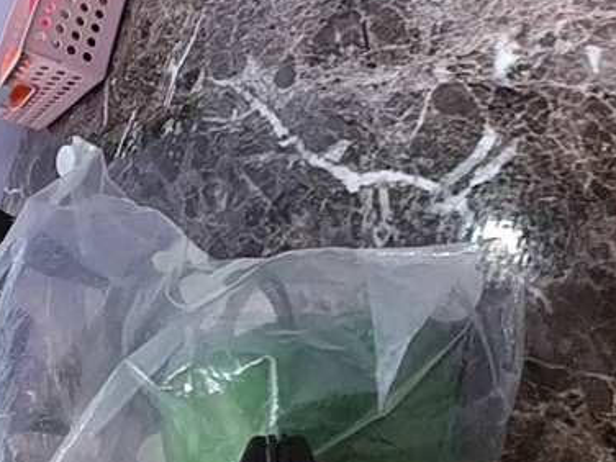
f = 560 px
Q: How far forward until the jaws are level with the pink basket at pixel (64, 23)? Give it in centimeters.
A: The pink basket at pixel (64, 23) lies ahead of the gripper tips, along the gripper axis, by 39.7 cm.
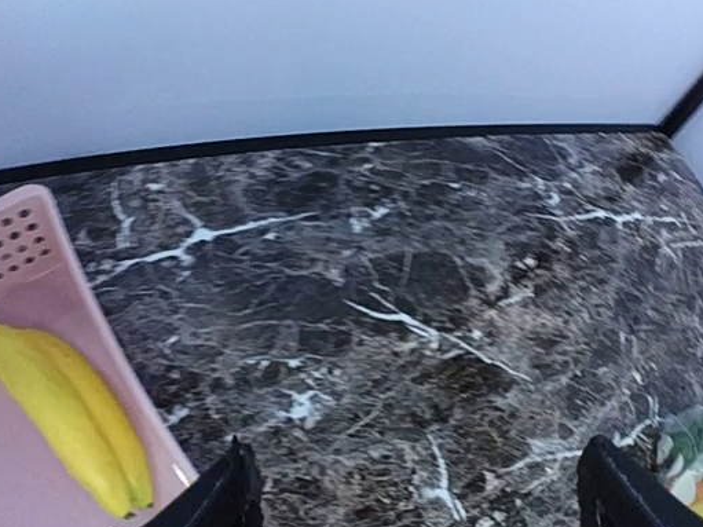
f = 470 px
Q: How far forward until the jaws are level with the yellow banana at pixel (117, 429)? Give it in centimeters.
A: The yellow banana at pixel (117, 429) lies ahead of the gripper tips, along the gripper axis, by 9.2 cm.
